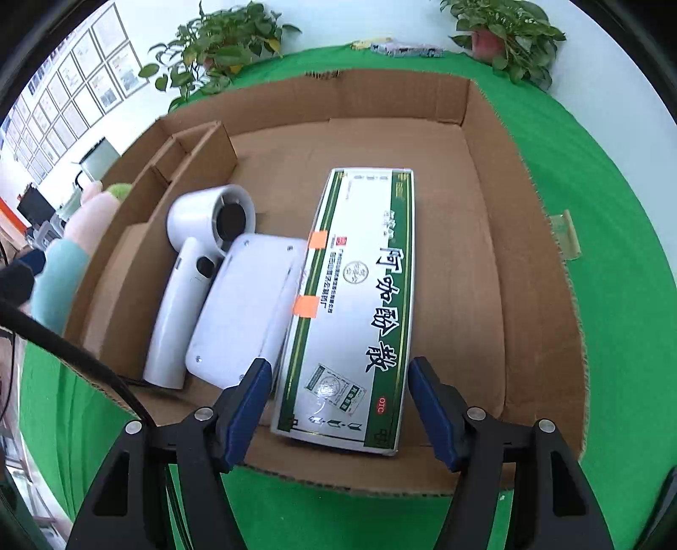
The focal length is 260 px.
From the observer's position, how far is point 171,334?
148 mm

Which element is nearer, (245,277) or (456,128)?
(245,277)

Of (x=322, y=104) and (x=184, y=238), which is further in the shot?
(x=322, y=104)

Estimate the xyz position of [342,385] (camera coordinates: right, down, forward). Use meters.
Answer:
(0.003, 0.045, 0.118)

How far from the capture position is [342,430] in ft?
0.359

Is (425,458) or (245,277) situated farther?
(245,277)

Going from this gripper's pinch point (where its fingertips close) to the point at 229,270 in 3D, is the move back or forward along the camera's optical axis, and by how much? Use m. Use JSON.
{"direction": "forward", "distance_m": 0.037}

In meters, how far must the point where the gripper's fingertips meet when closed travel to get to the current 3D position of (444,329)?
0.073

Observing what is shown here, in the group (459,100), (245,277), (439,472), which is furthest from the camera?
(459,100)

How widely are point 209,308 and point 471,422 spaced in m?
0.157

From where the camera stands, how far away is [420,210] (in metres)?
0.202

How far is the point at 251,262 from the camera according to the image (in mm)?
167

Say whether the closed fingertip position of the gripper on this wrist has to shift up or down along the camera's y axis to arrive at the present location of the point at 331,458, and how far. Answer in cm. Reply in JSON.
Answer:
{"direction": "down", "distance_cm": 4.3}

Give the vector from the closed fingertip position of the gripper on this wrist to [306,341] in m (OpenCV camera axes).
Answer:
(-0.017, -0.010, 0.002)

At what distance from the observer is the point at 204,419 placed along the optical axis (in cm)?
7.1

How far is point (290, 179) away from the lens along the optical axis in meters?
0.242

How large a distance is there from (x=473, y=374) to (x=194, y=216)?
221 millimetres

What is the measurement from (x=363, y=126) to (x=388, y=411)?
30.0 cm

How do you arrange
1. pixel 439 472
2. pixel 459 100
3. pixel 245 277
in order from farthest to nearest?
pixel 459 100
pixel 245 277
pixel 439 472

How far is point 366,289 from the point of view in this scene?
0.138 m

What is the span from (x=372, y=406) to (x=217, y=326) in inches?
4.05

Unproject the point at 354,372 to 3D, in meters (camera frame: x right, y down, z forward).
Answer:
(0.008, 0.039, 0.120)

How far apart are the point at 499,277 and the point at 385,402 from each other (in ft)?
0.410

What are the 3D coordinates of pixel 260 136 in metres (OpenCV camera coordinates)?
(-0.103, -0.207, 0.297)

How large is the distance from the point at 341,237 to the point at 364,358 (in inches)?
2.93

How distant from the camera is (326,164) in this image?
24.5 cm

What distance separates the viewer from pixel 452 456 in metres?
0.062
